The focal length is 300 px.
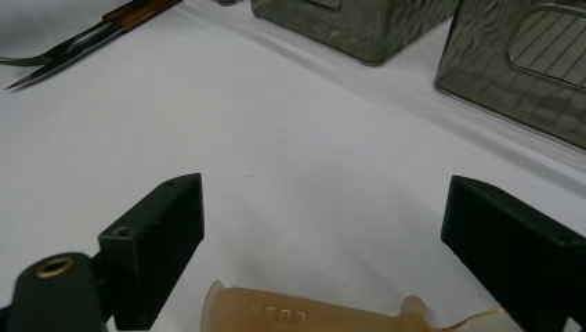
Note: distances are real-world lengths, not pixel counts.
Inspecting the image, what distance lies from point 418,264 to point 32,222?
0.630 feet

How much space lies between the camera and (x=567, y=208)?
13.8 cm

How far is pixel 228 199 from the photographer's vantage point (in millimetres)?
155

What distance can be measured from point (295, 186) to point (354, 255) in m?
0.047

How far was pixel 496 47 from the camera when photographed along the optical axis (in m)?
0.159

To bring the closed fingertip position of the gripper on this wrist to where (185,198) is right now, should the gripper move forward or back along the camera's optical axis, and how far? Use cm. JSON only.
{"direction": "back", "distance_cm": 3.2}

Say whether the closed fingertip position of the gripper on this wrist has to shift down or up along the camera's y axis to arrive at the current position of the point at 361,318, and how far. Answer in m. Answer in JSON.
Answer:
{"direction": "down", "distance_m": 0.046}

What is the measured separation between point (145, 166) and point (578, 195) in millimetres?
224

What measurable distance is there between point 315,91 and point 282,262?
0.400ft

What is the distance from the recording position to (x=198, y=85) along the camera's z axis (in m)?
0.225

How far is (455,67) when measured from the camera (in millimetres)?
182

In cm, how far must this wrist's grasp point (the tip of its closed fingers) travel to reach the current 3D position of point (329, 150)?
6.3

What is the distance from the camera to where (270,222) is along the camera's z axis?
145 mm

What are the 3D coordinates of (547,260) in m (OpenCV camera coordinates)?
(0.052, 0.019, 0.060)

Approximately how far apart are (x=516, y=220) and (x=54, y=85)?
0.308m

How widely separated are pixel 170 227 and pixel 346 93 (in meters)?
0.161

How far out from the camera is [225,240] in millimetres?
141

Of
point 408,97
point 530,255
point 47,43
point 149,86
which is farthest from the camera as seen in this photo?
point 47,43

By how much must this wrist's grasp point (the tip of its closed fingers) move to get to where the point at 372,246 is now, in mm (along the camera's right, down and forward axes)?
(26, 29, 21)

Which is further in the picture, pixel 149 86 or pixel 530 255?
pixel 149 86

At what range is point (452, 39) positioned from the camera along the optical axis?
174 mm

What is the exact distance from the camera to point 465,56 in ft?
0.570

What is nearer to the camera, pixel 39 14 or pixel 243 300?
pixel 243 300

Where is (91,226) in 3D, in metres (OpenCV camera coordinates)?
(-0.102, 0.031, 0.152)

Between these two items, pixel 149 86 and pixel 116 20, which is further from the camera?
pixel 116 20

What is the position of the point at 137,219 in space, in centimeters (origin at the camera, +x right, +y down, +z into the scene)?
(-3.4, 1.2, 6.6)

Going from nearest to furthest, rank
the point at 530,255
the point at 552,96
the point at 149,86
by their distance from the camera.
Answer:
the point at 530,255 < the point at 552,96 < the point at 149,86
